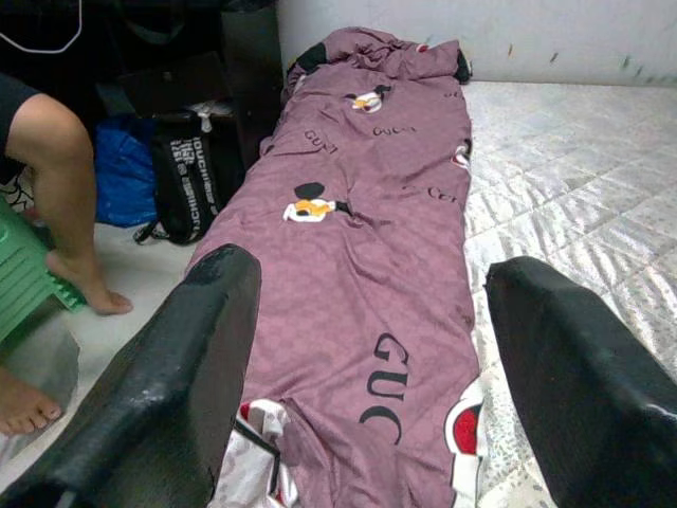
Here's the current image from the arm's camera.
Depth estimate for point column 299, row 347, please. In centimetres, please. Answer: 51.4 cm or so.
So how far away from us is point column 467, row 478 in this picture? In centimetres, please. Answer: Somewhere near 39.2 cm.
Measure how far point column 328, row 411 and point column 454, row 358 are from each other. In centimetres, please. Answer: Somewhere around 15.1 cm.
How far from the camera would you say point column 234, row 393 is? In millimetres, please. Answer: I'd estimate 82 mm.
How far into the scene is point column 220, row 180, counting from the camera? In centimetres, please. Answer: I'd estimate 129.1 cm.
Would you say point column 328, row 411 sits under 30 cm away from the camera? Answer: No.
